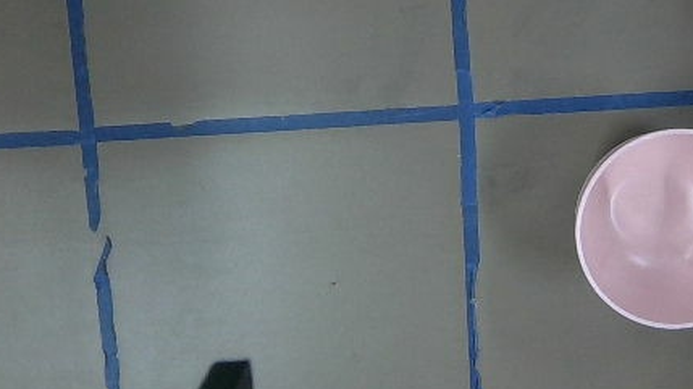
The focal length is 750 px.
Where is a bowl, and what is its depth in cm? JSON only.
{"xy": [679, 205], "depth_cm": 48.5}
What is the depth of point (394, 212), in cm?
48.6
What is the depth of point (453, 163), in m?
0.48
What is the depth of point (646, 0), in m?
0.47
